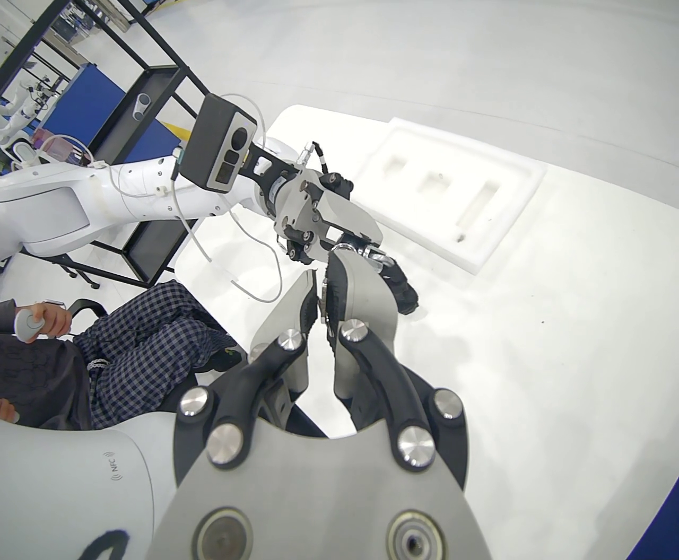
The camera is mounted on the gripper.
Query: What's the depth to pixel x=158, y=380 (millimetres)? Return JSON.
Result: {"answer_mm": 707}
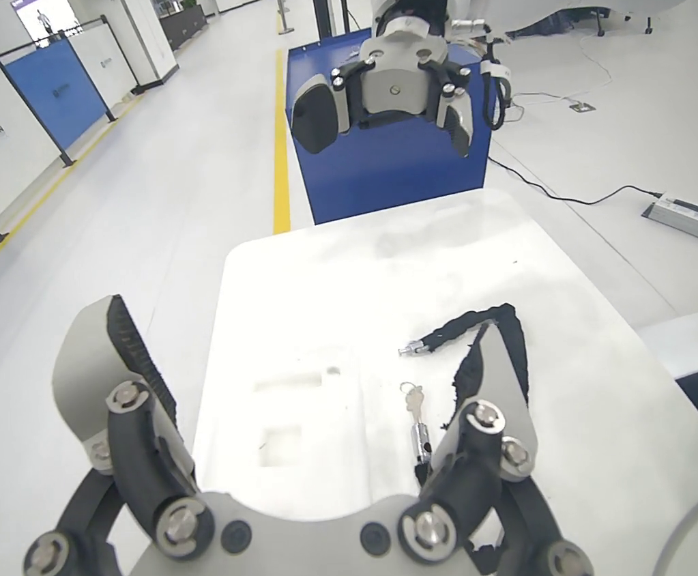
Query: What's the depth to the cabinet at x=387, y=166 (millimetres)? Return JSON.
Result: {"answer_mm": 733}
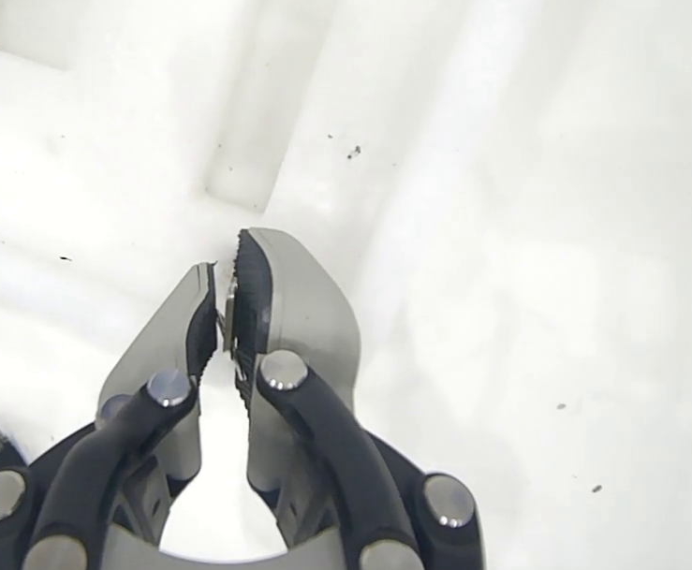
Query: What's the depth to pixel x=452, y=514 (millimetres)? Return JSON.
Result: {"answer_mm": 76}
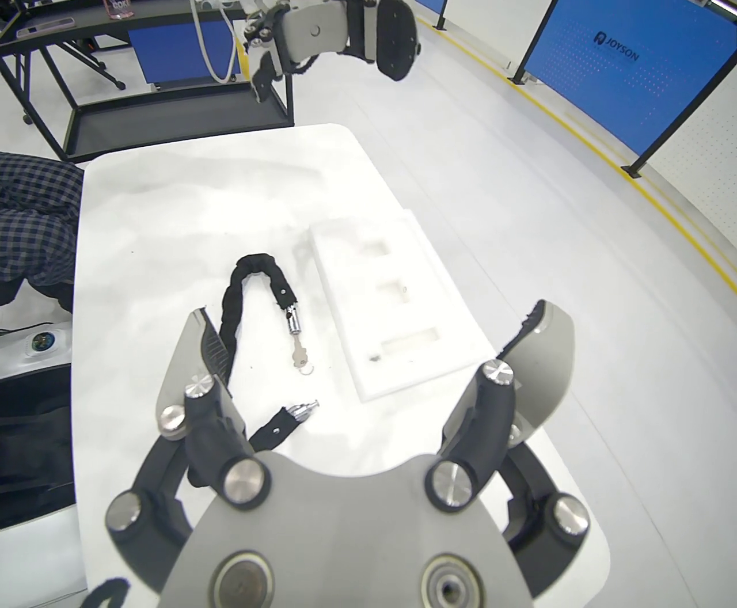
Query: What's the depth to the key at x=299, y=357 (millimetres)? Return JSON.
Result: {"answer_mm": 407}
